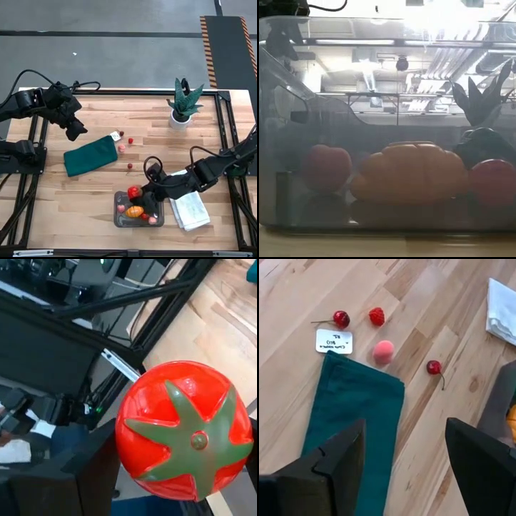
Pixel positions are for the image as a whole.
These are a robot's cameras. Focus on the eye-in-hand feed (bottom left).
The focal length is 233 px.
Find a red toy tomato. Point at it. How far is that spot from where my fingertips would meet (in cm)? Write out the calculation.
Where the fingertips would meet: pixel (184, 426), depth ≈ 10.9 cm
Red toy tomato: pixel (184, 430), depth ≈ 7.6 cm
Forward = object depth - fingertip depth = 7.6 - 10.9 = -3.3 cm
Right of the fingertips ≈ -0.3 cm
Down from the fingertips ≈ -0.5 cm
Straight-line distance = √(forward² + right² + down²) = √((-3.3)² + (-0.3)² + (-0.5)²) = 3.4 cm
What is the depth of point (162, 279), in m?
0.657
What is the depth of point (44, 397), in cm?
61.3
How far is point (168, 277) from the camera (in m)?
0.634
